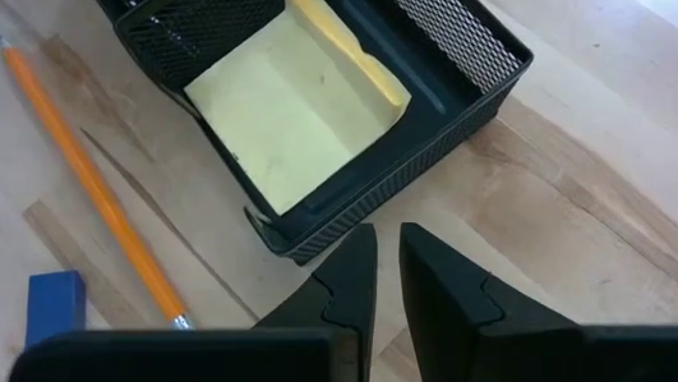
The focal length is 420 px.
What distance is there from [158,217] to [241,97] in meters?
0.064

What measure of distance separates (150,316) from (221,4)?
13.0 cm

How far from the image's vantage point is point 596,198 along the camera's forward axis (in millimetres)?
165

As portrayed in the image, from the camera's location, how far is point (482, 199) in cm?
17.0

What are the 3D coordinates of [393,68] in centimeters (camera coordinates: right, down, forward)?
(2.5, -5.5, 18.3)

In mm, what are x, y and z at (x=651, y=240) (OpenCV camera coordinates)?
(124, 20, 159)

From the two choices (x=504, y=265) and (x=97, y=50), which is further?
(x=97, y=50)

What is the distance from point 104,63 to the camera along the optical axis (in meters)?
0.204

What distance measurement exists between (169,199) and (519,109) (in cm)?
15.7

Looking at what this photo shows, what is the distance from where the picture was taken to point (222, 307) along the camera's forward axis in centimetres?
17.2

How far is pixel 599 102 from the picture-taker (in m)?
0.173

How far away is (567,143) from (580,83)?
29 mm

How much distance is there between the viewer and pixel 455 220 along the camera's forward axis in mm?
169

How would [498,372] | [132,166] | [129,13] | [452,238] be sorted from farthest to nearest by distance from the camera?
[132,166], [452,238], [129,13], [498,372]

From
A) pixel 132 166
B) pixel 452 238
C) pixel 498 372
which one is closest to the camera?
pixel 498 372

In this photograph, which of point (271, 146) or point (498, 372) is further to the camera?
point (271, 146)

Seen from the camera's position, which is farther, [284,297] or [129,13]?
[284,297]

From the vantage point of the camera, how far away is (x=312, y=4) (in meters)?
0.185

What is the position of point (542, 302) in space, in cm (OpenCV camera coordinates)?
(7.9, 4.3, 15.9)

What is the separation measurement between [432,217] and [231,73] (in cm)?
11.0

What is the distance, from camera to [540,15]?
184 millimetres

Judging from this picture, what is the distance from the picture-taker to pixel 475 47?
0.495 feet

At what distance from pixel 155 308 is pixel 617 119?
0.687ft
